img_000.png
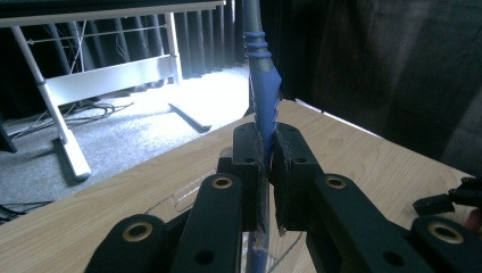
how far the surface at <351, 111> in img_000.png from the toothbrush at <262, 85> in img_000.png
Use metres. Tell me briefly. Best guess: 1.39 m.
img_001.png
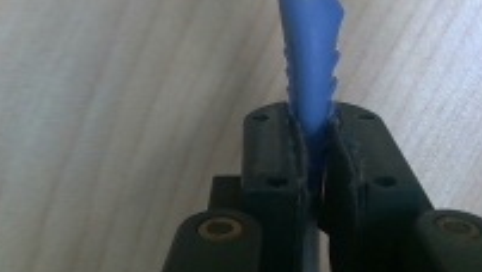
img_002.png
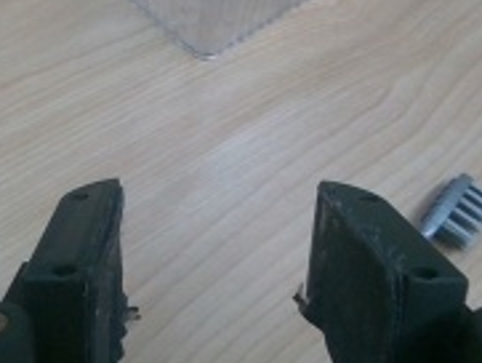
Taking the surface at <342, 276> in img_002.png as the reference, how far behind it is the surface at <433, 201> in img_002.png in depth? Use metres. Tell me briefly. by 0.13 m
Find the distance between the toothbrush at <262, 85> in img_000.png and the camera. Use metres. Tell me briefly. Depth: 0.09 m.
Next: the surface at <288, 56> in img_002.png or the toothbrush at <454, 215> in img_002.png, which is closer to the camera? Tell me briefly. It looks like the toothbrush at <454, 215> in img_002.png is nearer.
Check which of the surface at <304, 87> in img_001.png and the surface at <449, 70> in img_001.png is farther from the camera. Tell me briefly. The surface at <449, 70> in img_001.png is further away.
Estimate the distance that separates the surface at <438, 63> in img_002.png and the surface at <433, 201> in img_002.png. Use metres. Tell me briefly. 0.07 m or so.
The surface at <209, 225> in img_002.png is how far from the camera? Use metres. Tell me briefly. Roughly 0.20 m.
